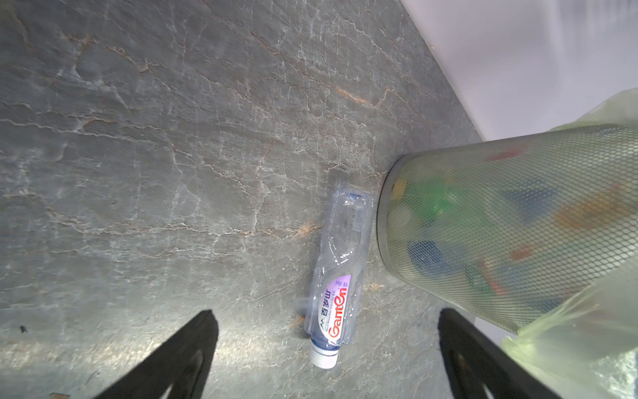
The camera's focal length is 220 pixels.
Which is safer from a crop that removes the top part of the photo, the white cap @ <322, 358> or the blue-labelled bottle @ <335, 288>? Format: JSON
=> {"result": "the white cap"}
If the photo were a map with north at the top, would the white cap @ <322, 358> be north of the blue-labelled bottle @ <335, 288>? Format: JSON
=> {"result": "no"}
